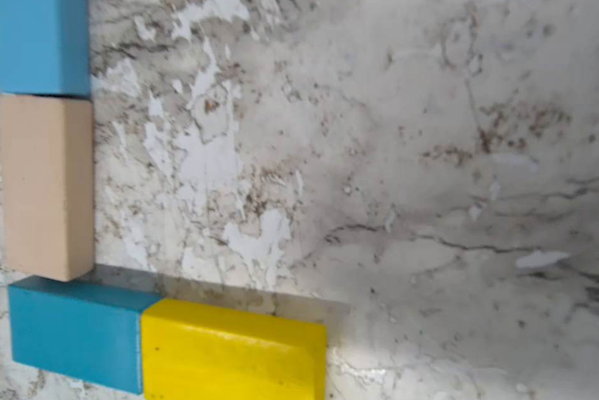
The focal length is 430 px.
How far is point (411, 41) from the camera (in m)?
0.12
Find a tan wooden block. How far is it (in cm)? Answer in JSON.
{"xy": [46, 185], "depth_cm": 14.7}
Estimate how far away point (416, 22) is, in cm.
11.6
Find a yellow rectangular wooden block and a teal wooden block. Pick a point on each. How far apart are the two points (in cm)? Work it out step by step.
Yellow rectangular wooden block: at (233, 367), depth ≈ 13.2 cm
Teal wooden block: at (79, 333), depth ≈ 15.1 cm
Difference across the image ≈ 5.7 cm
Depth difference = 15.1 - 13.2 = 1.9 cm
Straight-line distance = √(difference across the image² + depth difference²) = √(5.7² + 1.9²) = 6.0 cm
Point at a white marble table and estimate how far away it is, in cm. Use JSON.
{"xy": [577, 149], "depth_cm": 10.8}
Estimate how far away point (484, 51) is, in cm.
11.2
